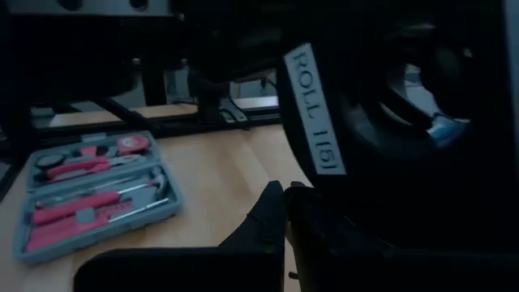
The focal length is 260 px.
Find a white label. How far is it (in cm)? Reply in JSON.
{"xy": [300, 61], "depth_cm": 8.2}
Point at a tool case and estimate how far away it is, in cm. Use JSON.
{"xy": [103, 191], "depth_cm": 41.6}
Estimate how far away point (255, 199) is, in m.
0.452
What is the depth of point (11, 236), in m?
0.356
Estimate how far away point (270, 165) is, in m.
0.541
